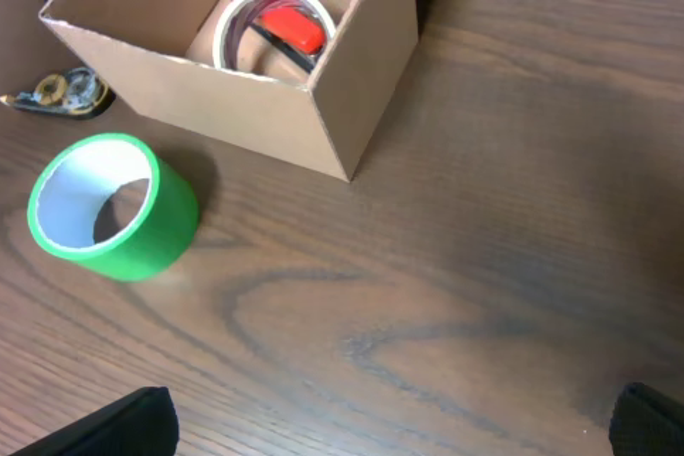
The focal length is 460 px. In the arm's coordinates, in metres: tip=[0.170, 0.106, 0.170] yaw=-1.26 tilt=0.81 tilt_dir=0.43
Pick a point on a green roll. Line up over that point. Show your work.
Green roll: at (109, 160)
Where the gripper would land: (431, 428)
Error right in the picture ~ -0.217 m
Error up in the picture ~ 0.172 m
Picture right, in the arm's axes = (cos(yaw), sin(yaw)) = (cos(-1.26), sin(-1.26)) = (0.306, -0.952)
Picture up, in the arm's axes = (-sin(yaw), cos(yaw)) = (0.952, 0.306)
Move = error right * picture right + error up * picture up = -0.217 * (0.306, -0.952) + 0.172 * (0.952, 0.306) = (0.097, 0.259) m
Goal = tip + move = (0.170, 0.106) + (0.097, 0.259) = (0.267, 0.365) m
Distance to move = sqrt(0.097**2 + 0.259**2) = 0.277 m
Already lined up (within 0.02 m)? 0.277 >= 0.02, so no
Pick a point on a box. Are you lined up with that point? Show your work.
Box: at (305, 122)
Where the gripper would land: (431, 428)
Error right in the picture ~ -0.065 m
Error up in the picture ~ 0.162 m
Picture right, in the arm's axes = (cos(yaw), sin(yaw)) = (cos(-1.26), sin(-1.26)) = (0.306, -0.952)
Picture up, in the arm's axes = (-sin(yaw), cos(yaw)) = (0.952, 0.306)
Move = error right * picture right + error up * picture up = -0.065 * (0.306, -0.952) + 0.162 * (0.952, 0.306) = (0.134, 0.111) m
Goal = tip + move = (0.170, 0.106) + (0.134, 0.111) = (0.304, 0.217) m
Distance to move = sqrt(0.134**2 + 0.111**2) = 0.174 m
Lined up (within 0.02 m)? 0.174 >= 0.02, so no
